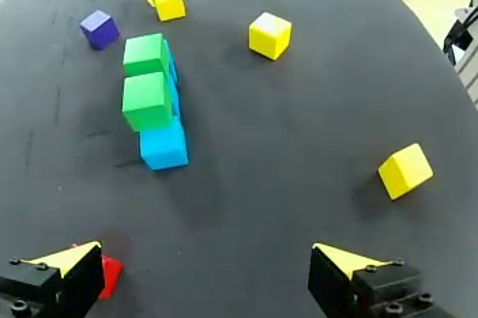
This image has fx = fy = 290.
**Question:** Compared with the spot now at the image centre, does the small purple cube at [100, 29] slip out of the picture later or earlier when the camera turns left?
**Answer:** later

**Question:** With scissors working down from the picture's top, which of the small purple cube at [100, 29] or the green cube at [147, 110] do they reach first?
**Answer:** the small purple cube

**Question:** Moving your eyes upward from the bottom of the picture, which do you hit first: the green cube at [147, 110] or the small purple cube at [100, 29]?
**Answer:** the green cube

